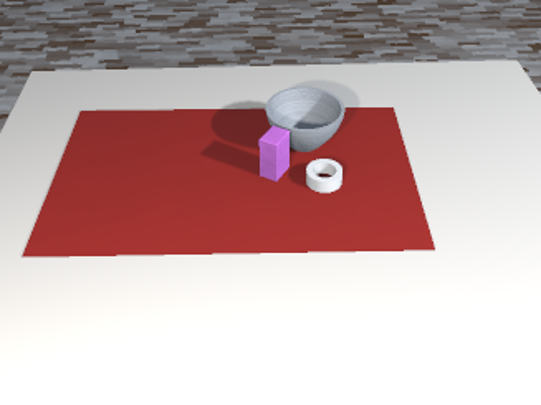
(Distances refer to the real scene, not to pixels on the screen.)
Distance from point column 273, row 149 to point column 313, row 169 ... 6.7 centimetres
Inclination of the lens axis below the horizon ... 43°
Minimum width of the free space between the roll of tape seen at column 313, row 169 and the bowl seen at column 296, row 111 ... 2.3 centimetres
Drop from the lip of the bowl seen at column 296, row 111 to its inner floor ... 5.7 centimetres
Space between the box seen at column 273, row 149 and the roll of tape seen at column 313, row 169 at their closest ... 3.1 centimetres
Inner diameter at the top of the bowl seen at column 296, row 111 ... 10.2 centimetres
